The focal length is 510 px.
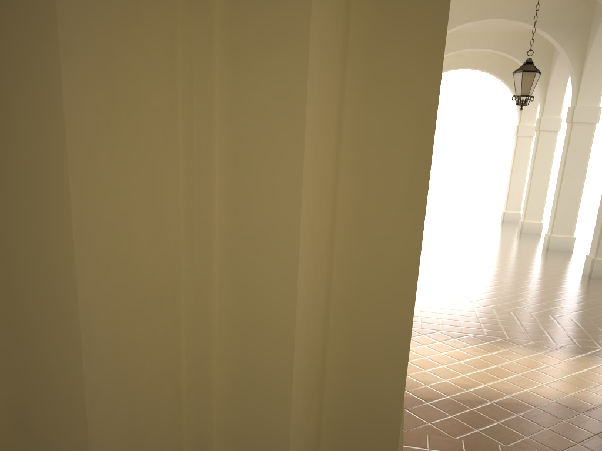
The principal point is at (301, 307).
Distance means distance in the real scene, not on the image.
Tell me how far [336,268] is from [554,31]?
1467 centimetres

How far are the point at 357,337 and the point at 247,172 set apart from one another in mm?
1383

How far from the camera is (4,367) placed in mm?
1225

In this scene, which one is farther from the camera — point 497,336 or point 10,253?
point 497,336

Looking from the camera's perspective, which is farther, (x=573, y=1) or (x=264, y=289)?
(x=573, y=1)

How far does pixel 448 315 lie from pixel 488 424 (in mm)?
3544

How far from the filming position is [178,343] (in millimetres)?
1695

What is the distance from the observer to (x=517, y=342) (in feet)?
23.0

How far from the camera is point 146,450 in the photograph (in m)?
1.54

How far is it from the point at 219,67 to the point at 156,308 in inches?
32.2

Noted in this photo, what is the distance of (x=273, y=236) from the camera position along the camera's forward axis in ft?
5.89

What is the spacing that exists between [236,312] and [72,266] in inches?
32.8

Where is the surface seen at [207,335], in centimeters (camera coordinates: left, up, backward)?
(34, -10, -184)

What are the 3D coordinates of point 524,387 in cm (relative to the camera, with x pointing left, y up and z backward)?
(-242, -87, -560)

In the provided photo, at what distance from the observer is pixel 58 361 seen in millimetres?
1189

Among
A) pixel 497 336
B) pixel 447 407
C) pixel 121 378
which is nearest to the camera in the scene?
pixel 121 378

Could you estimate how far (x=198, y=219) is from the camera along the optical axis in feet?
5.43

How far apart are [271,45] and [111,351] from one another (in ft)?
3.51

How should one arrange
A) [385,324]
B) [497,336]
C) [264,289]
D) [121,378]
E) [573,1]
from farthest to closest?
[573,1] → [497,336] → [385,324] → [264,289] → [121,378]

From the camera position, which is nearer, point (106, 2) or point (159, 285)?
point (106, 2)

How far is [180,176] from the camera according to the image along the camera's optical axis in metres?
1.58

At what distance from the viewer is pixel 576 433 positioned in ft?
15.3

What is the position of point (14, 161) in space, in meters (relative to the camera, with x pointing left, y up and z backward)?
(0.60, 0.31, -1.08)
